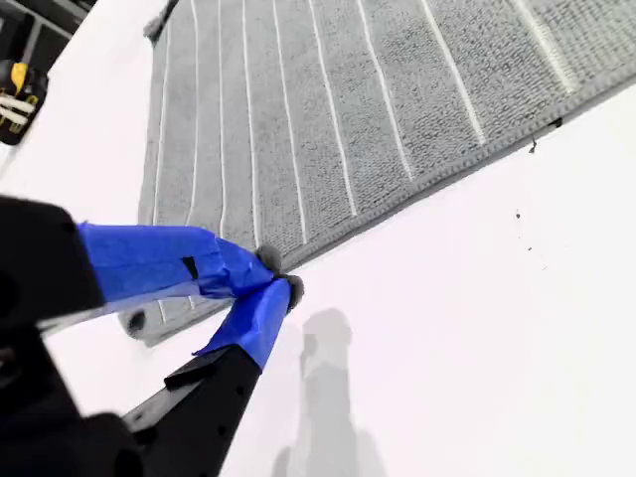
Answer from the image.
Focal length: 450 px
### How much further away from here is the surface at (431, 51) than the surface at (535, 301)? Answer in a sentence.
The additional distance from the camera to the surface at (431, 51), beyond the surface at (535, 301), is 4.8 centimetres.

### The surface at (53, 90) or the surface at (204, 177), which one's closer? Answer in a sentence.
Measured from the camera, the closer of the surface at (204, 177) and the surface at (53, 90) is the surface at (204, 177).

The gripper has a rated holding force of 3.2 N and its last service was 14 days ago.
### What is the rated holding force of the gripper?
The rated holding force of the gripper is 3.2 N.

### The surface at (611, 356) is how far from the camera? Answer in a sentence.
From the lens, the surface at (611, 356) is about 9.9 centimetres away.

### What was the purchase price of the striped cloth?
The photo cannot tell.

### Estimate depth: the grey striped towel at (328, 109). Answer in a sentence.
The range from the camera to the grey striped towel at (328, 109) is 18.6 centimetres.

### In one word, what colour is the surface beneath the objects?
White

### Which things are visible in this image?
A striped towel, a gripper with blue-covered fingers, a white surface, and a yellow and black object.

